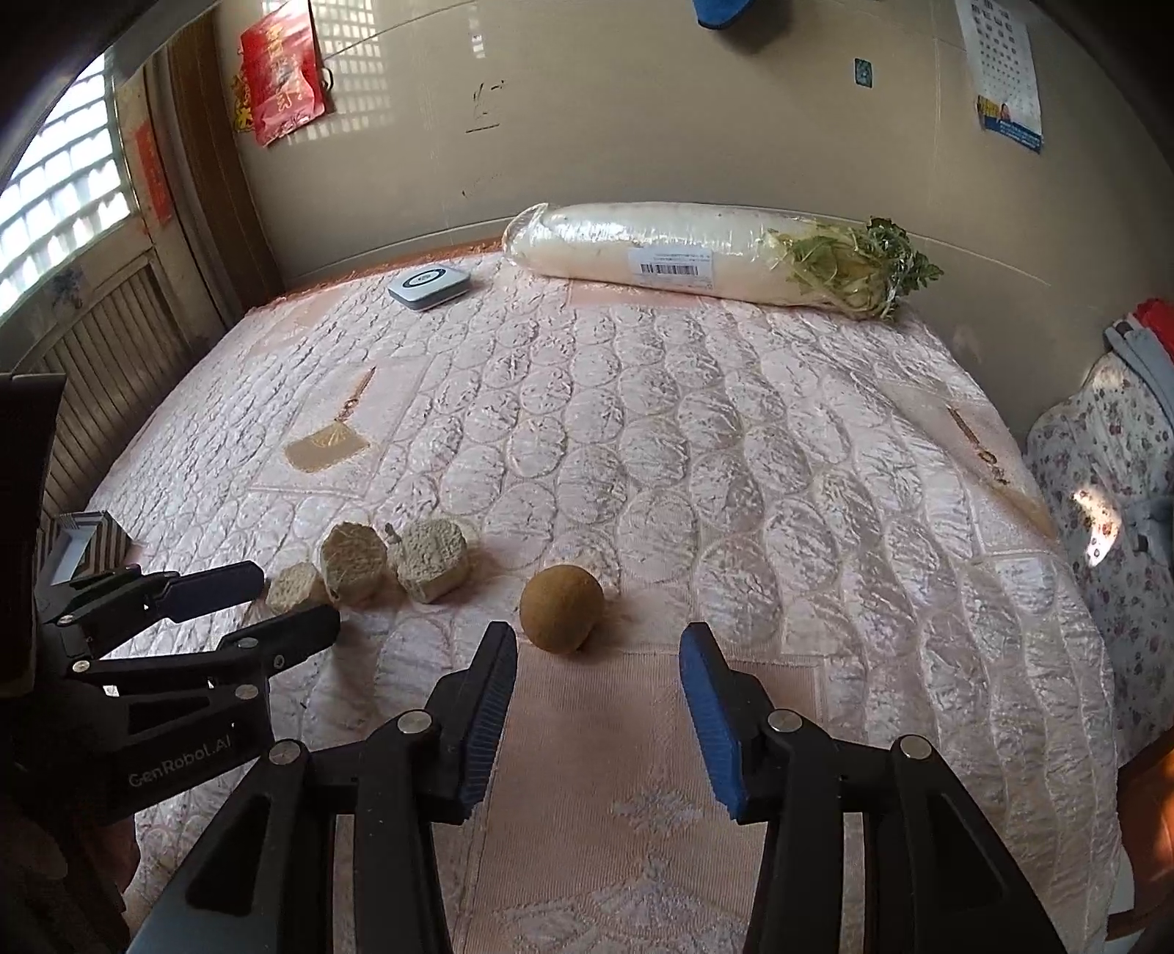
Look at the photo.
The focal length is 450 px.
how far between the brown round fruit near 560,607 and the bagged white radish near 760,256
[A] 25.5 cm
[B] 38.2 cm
[A] 25.5 cm
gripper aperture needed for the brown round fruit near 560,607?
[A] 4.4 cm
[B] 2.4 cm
[B] 2.4 cm
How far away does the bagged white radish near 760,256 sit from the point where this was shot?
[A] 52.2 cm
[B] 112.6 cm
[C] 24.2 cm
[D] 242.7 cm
[C] 24.2 cm
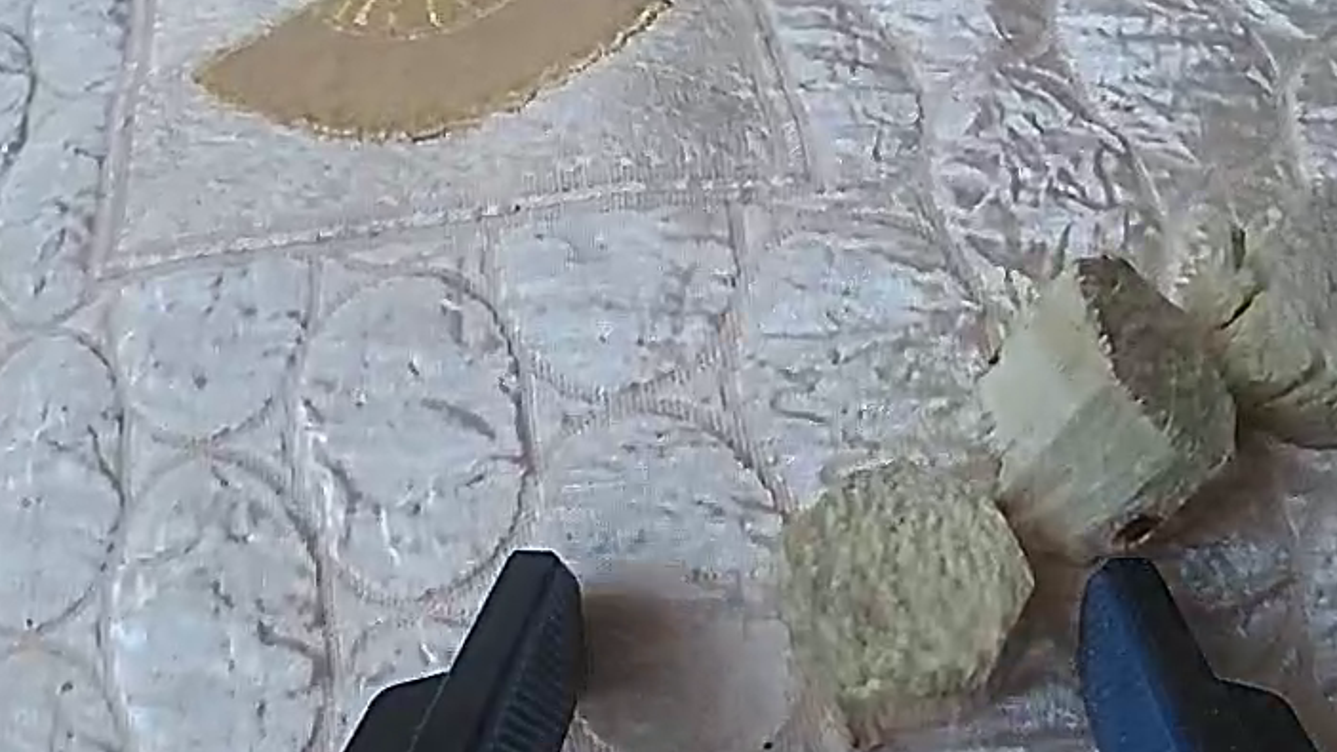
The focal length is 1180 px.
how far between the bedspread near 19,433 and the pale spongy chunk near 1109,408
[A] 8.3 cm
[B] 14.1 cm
[B] 14.1 cm
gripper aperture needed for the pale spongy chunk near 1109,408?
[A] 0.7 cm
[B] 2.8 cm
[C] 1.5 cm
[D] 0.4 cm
[B] 2.8 cm
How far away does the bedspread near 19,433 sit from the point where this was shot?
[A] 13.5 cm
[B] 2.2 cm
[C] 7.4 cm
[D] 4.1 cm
[A] 13.5 cm
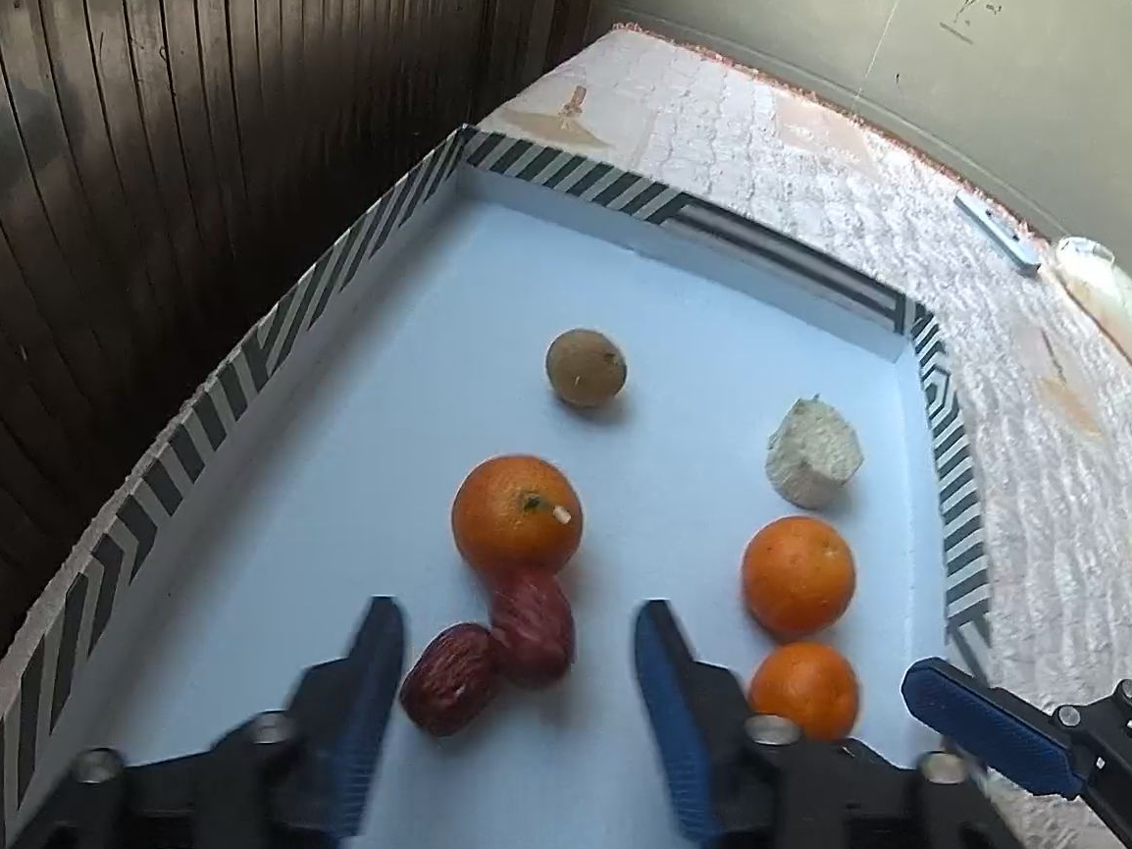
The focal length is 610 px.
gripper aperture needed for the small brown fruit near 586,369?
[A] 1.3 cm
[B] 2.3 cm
[B] 2.3 cm
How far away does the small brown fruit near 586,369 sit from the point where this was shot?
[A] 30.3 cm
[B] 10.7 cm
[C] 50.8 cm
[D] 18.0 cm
[D] 18.0 cm
